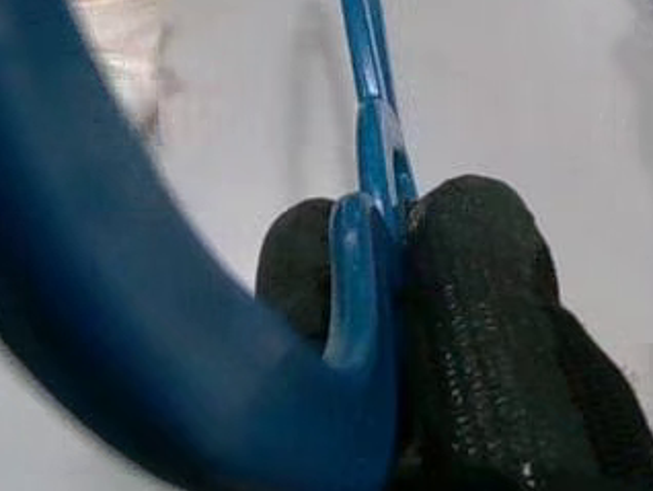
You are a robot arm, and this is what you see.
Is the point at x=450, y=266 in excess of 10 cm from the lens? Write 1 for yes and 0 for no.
0
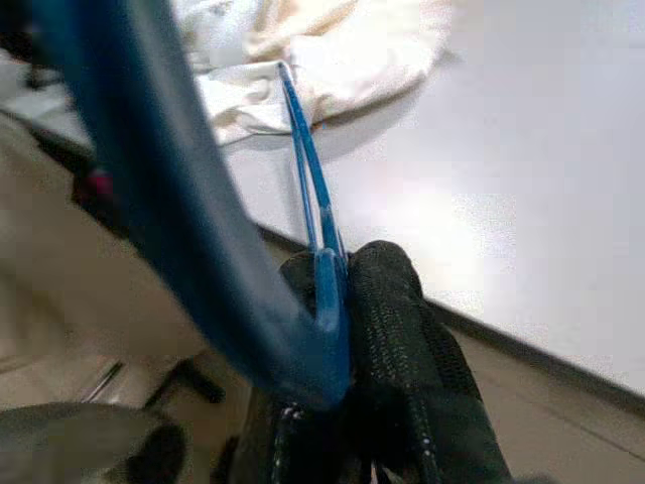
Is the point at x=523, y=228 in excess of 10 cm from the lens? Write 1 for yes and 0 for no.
1
